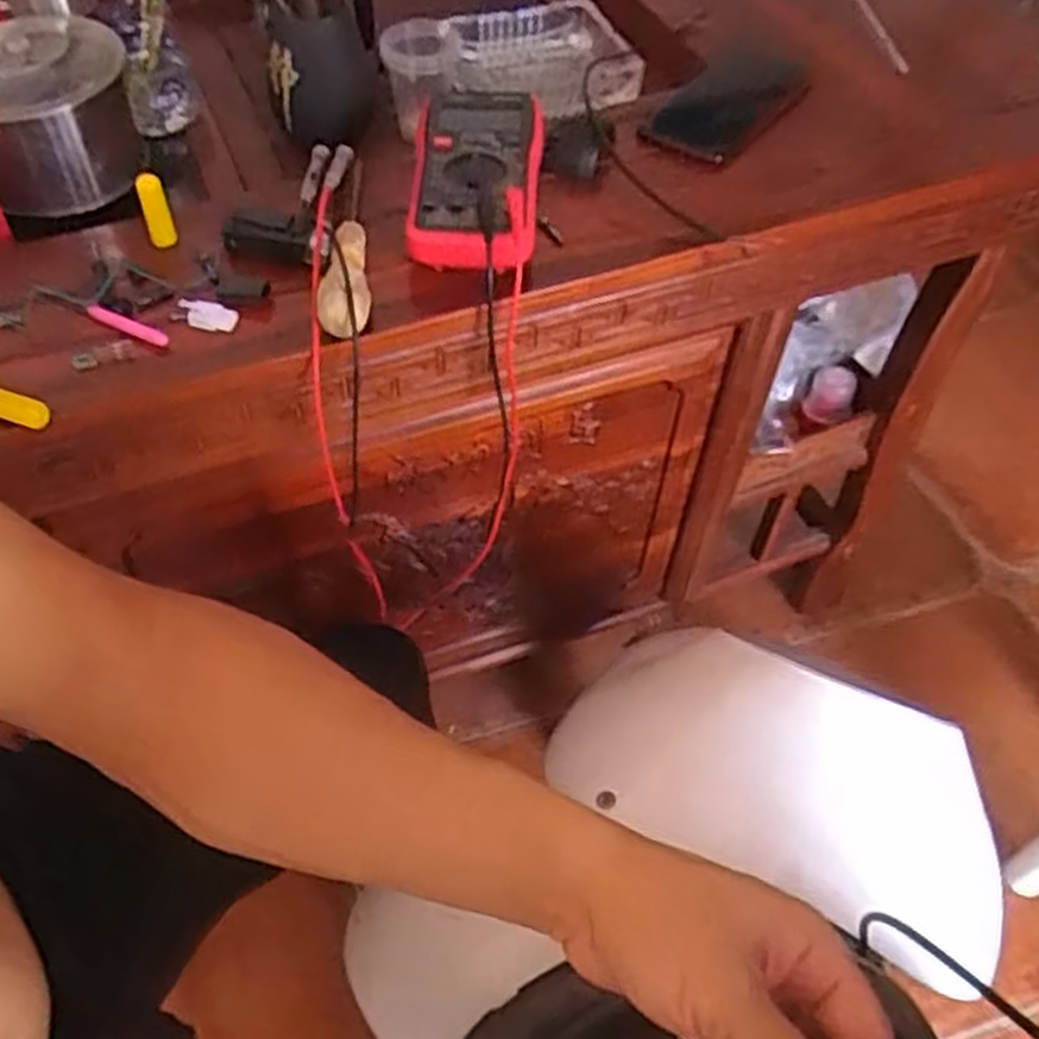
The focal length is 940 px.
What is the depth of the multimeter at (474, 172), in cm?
67.2
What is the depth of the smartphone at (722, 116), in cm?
75.9
